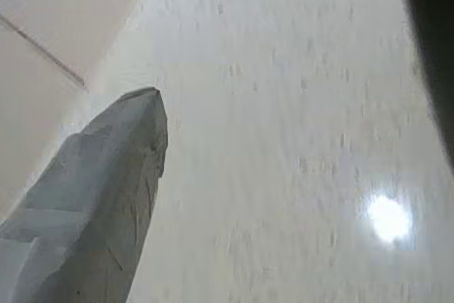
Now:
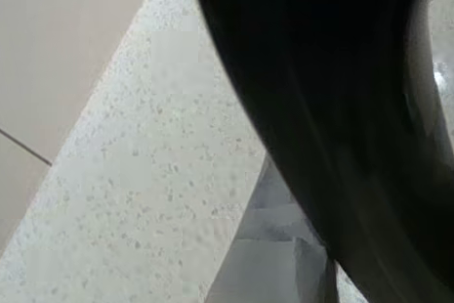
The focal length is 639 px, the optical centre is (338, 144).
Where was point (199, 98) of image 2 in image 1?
[266, 3]
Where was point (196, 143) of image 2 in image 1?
[262, 50]
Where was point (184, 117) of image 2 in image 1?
[248, 22]
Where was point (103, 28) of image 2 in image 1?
out of view
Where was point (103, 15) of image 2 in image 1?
out of view
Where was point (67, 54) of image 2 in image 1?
out of view
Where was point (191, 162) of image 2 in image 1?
[256, 70]
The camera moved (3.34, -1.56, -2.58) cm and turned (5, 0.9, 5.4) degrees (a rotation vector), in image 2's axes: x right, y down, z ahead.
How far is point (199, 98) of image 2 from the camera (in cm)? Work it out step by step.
Match in image 1: (266, 3)
Lens distortion: small
Without the rotation = (266, 3) rotated by (-5, -0.9, -5.4) degrees = (247, 68)
Shift in x = 247 - 199 = 48 px
Pixels from centre = 247 - 338 = -91 px
Depth = (focal length * move right - pixels from centre * move ahead) / shift = (639 * 3.34 - (-91) * (-2.58)) / 48 = (2134.26 - 234.78) / 48 = 1899.48 / 48 = 39.6 cm
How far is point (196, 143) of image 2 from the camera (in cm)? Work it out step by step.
Match in image 1: (262, 50)
Lens distortion: small
Without the rotation = (262, 50) rotated by (-5, -0.9, -5.4) degrees = (247, 114)
Shift in x = 247 - 196 = 51 px
Pixels from centre = 247 - 338 = -91 px
Depth = (focal length * move right - pixels from centre * move ahead) / shift = (639 * 3.34 - (-91) * (-2.58)) / 51 = (2134.26 - 234.78) / 51 = 1899.48 / 51 = 37.2 cm
